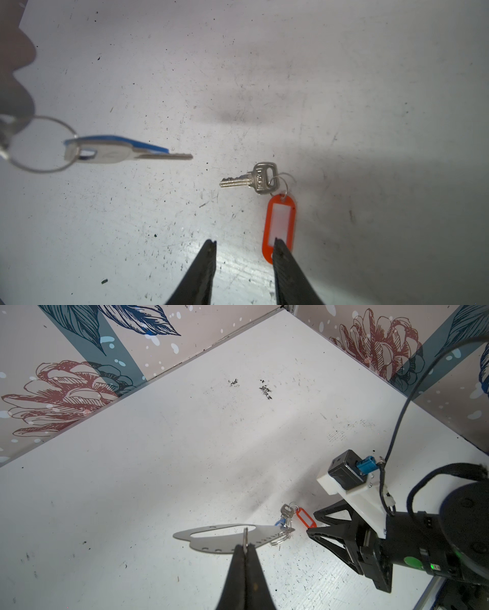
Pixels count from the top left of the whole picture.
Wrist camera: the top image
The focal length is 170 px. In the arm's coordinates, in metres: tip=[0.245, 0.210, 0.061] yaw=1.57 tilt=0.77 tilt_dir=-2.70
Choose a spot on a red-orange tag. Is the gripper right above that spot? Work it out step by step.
Red-orange tag: pixel (279, 224)
Where the gripper would land: (264, 229)
Offset right in the image ≈ 0.012 m
Offset up in the image ≈ 0.004 m
Image right, in the arm's axes = (cos(yaw), sin(yaw)) = (cos(1.57), sin(1.57)) = (0.001, 1.000)
Image up, in the arm's axes = (-sin(yaw), cos(yaw)) = (-1.000, 0.001)
Move = offset right * image right + offset up * image up = 0.012 * (0.001, 1.000) + 0.004 * (-1.000, 0.001) = (-0.004, 0.012) m
New position = tip + move = (0.245, 0.210) + (-0.004, 0.012) = (0.241, 0.222) m
Length of the move = sqrt((-0.004)^2 + 0.012^2) = 0.013 m
Lined up (within 0.02 m)? 0.013 < 0.02, so yes
